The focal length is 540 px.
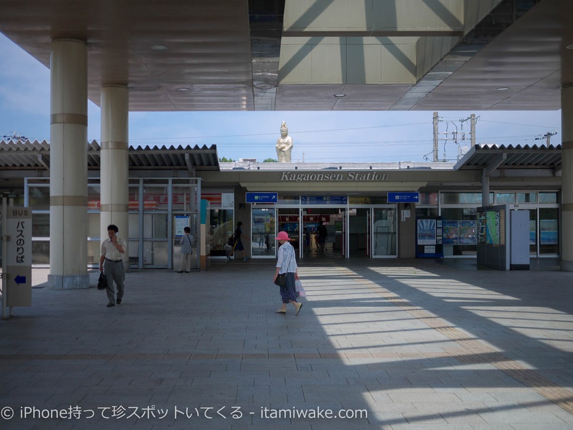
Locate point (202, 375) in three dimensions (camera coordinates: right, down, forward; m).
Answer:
(-0.92, 1.76, 5.89)

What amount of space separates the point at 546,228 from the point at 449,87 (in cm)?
1061

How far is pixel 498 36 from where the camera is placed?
12828 mm

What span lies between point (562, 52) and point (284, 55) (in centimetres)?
788

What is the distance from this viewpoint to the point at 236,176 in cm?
2191

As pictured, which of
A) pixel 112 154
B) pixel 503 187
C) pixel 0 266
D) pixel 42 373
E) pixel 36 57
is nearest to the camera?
pixel 42 373

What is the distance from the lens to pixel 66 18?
1177 centimetres

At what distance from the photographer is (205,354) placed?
6824 millimetres

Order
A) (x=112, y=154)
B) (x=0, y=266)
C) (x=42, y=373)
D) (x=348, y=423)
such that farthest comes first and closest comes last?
(x=0, y=266)
(x=112, y=154)
(x=42, y=373)
(x=348, y=423)

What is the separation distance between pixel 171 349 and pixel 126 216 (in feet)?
35.8

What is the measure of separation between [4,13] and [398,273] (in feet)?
42.2

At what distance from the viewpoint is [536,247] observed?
2452cm

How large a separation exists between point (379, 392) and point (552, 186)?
72.6ft

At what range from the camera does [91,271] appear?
58.1ft

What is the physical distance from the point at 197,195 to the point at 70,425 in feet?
47.0

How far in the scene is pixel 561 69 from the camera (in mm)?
15680

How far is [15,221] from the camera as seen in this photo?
30.8 feet

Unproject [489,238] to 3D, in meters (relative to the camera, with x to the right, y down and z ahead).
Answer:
(7.23, 0.85, 19.11)

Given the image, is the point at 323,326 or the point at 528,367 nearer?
the point at 528,367

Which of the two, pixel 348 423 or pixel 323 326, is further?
pixel 323 326

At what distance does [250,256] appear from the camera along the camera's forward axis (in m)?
23.8

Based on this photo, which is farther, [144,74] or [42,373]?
[144,74]

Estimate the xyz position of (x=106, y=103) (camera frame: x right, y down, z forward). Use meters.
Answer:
(-5.73, -3.55, 17.08)
